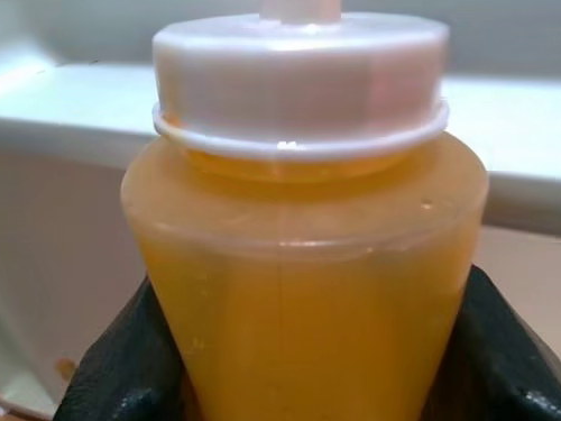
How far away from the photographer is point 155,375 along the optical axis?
57 mm

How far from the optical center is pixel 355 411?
0.201 ft

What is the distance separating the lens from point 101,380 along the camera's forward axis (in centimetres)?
5.6

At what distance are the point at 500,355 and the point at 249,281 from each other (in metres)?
0.034

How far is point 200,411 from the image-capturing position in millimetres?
66

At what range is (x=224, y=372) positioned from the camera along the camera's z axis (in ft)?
0.200

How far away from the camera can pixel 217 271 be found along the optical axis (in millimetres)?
54

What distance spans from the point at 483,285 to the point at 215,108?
46 millimetres

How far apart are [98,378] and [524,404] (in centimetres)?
5.3

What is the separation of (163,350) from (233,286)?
0.014m

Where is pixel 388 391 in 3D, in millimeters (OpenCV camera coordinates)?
(15, 25, 62)

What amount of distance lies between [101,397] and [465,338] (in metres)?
0.048

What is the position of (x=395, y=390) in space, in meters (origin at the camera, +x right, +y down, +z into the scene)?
(0.016, 0.025, 0.062)

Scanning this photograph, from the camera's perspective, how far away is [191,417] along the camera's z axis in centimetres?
6.3

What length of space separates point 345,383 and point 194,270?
0.025 meters

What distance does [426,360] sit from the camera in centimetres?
6.3

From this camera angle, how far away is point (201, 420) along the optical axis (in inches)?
2.64

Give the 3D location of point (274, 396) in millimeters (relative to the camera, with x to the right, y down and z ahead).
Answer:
(-1, 25, 60)
